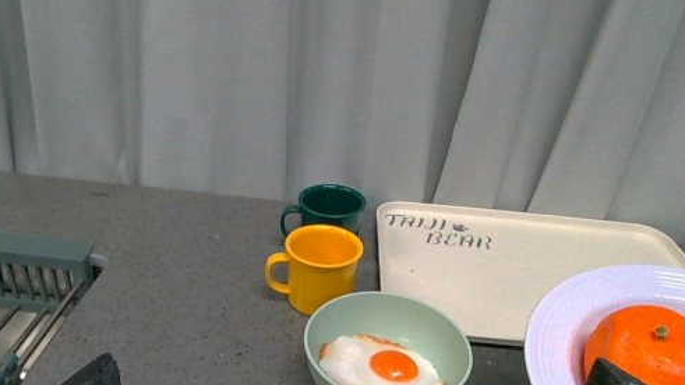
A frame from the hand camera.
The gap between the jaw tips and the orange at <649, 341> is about 33.8cm.
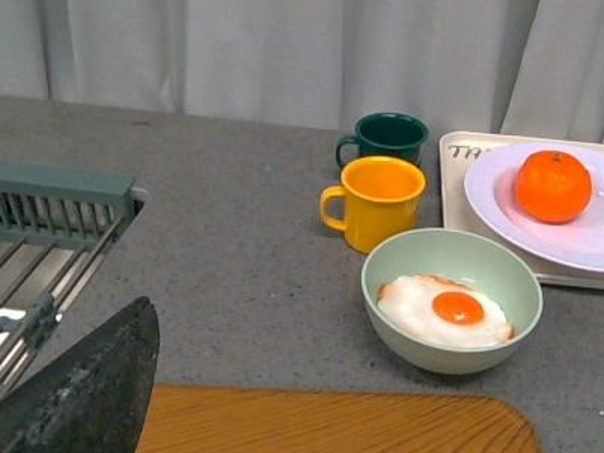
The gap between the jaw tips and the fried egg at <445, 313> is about 36.8cm.
